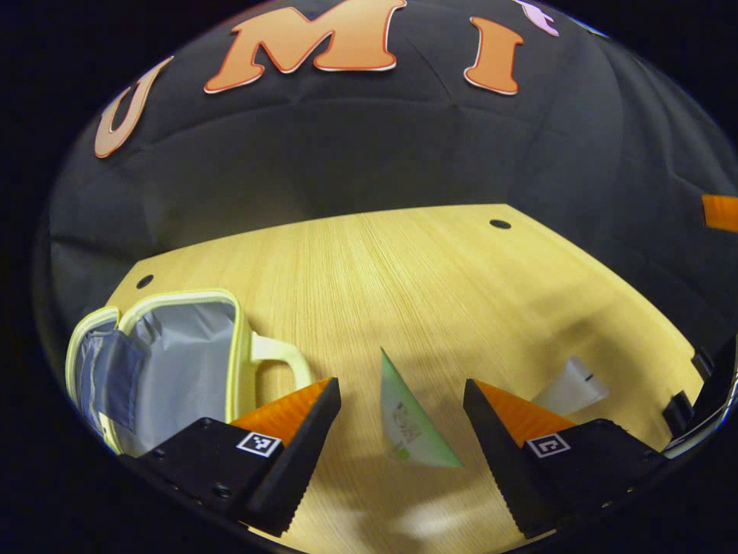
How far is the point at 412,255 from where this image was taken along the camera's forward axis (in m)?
0.411

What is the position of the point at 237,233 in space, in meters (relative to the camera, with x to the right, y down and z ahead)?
(-0.318, -0.117, 0.524)

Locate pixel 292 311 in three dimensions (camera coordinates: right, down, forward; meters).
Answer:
(-0.104, 0.051, 0.319)

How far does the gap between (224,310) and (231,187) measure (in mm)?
343

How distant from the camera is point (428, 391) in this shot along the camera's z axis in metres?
0.212

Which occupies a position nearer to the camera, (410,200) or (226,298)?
(226,298)

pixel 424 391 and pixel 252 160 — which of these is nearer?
pixel 424 391

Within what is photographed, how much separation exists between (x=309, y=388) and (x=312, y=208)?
0.477 meters

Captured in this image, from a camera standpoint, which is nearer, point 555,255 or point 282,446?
point 282,446

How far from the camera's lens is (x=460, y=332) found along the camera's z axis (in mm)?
269

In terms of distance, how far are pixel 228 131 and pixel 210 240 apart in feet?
0.967

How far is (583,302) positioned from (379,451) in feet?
1.240

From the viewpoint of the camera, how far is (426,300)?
0.322 meters

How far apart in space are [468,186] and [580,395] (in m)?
0.583

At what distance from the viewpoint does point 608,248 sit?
74.7 cm

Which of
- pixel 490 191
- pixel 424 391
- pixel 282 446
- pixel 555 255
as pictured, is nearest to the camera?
pixel 282 446

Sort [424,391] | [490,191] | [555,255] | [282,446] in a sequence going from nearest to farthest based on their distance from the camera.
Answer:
[282,446] < [424,391] < [555,255] < [490,191]

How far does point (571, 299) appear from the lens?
0.951ft

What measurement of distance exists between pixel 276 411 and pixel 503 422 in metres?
0.108

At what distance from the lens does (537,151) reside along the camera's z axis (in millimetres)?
481

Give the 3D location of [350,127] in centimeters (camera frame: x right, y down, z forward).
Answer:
(-5.0, -34.3, 41.4)

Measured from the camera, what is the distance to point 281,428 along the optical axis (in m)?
0.084

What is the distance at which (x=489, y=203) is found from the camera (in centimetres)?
58.4
